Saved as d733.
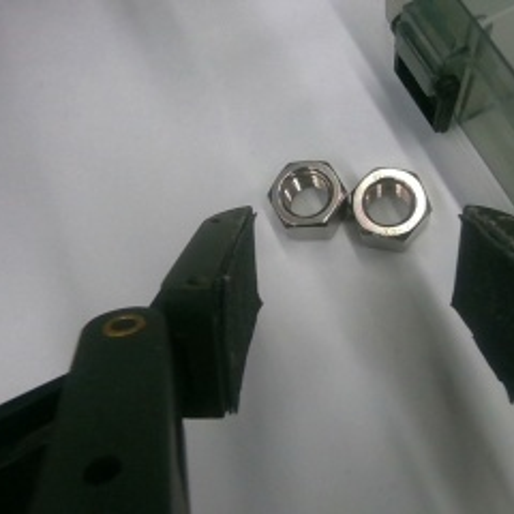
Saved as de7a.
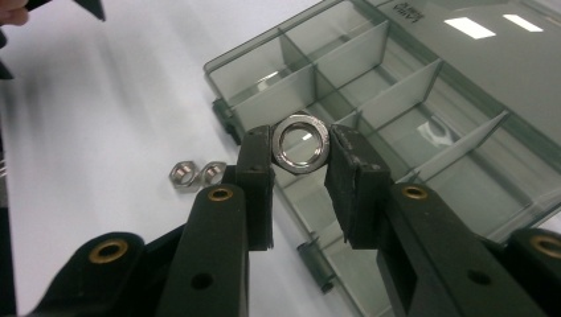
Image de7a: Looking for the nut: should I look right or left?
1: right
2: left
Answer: 2: left
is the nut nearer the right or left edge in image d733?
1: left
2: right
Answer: 2: right
